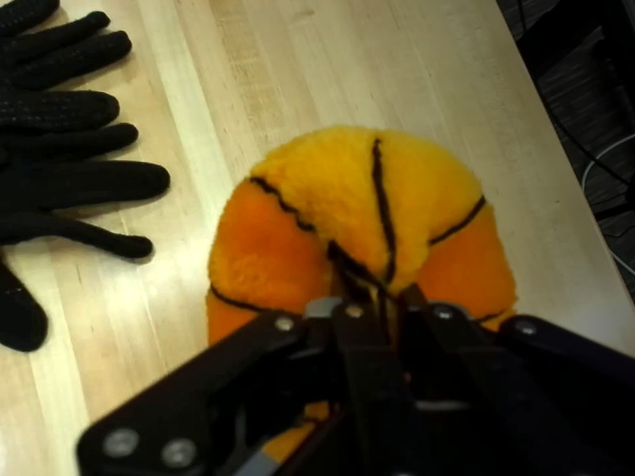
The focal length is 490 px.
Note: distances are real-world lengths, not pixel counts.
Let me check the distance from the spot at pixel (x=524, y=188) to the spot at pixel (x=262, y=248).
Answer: 29 centimetres
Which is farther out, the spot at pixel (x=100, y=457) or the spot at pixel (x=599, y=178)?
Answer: the spot at pixel (x=599, y=178)
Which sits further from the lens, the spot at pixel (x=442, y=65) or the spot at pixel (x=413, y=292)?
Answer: the spot at pixel (x=442, y=65)
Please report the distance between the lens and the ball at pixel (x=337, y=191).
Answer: 16 centimetres
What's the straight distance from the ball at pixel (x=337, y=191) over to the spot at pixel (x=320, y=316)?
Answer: 4 centimetres
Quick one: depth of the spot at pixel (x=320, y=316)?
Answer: 14 centimetres
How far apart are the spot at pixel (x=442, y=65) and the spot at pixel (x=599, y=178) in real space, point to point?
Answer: 141 centimetres
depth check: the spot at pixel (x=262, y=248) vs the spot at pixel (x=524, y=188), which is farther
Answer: the spot at pixel (x=524, y=188)
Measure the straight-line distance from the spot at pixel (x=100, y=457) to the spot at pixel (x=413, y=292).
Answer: 9 centimetres
